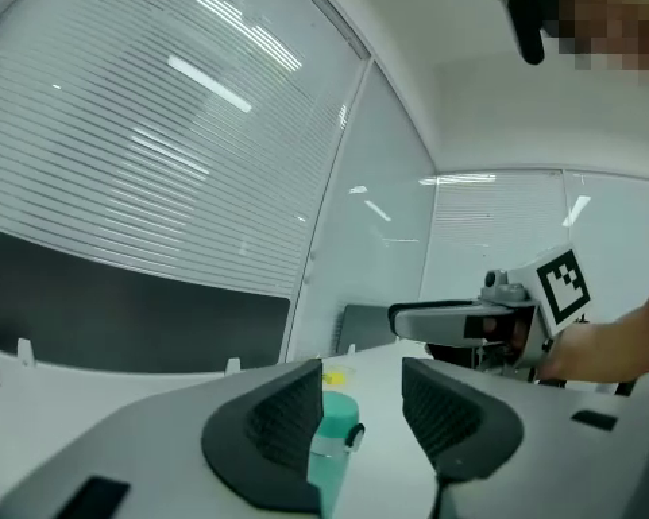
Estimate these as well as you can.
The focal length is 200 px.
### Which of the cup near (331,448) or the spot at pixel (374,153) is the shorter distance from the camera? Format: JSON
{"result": "cup near (331,448)"}

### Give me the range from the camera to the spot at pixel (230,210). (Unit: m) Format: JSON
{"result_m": 0.551}

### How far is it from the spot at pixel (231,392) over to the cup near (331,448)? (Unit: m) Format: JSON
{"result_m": 0.149}

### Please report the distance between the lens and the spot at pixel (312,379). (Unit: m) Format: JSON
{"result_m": 0.099}

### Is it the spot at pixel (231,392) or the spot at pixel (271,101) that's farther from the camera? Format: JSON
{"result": "spot at pixel (271,101)"}

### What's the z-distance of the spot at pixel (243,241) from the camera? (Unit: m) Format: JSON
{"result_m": 0.585}

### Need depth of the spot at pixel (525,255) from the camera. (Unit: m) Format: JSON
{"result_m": 1.073}

